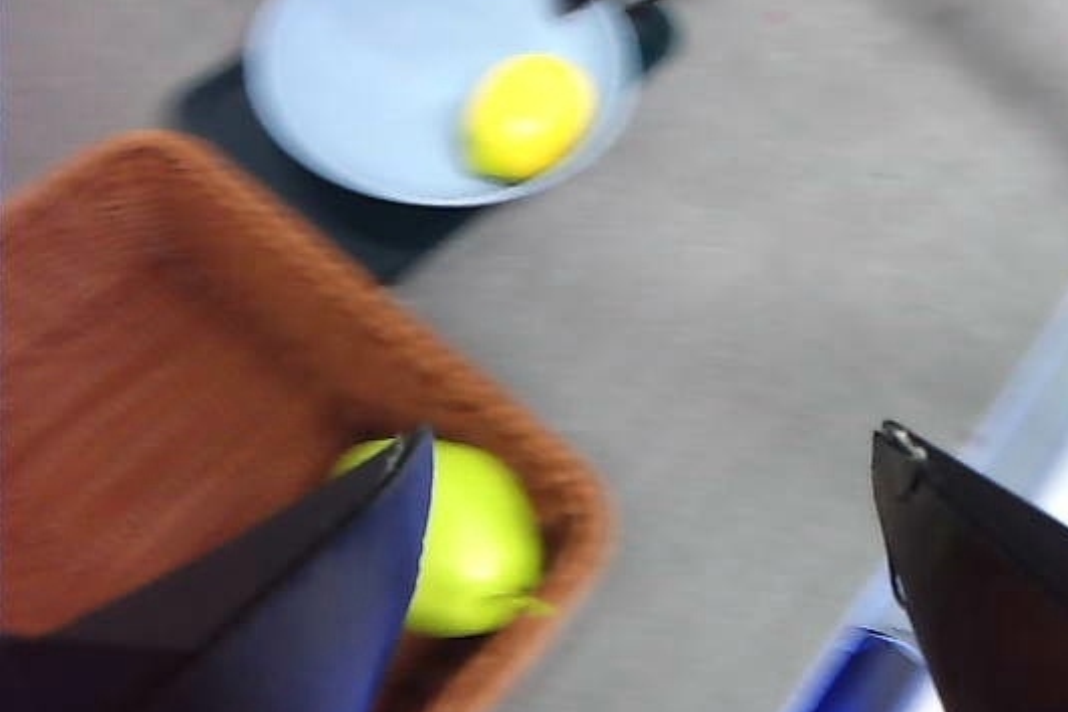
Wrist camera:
Grasp planning: width of the lemon seen at (531, 107)?
[A] 22 mm [B] 140 mm [C] 41 mm [D] 76 mm
Answer: D
Measure the straight-line distance from the brown wicker basket seen at (192, 338) to the green apple seen at (483, 550).
[A] 611 mm [B] 290 mm [C] 421 mm [D] 200 mm
Answer: D
Who is nearer to the camera, the green apple seen at (483, 550) or the brown wicker basket seen at (192, 338)?
[A] the brown wicker basket [B] the green apple
Answer: B
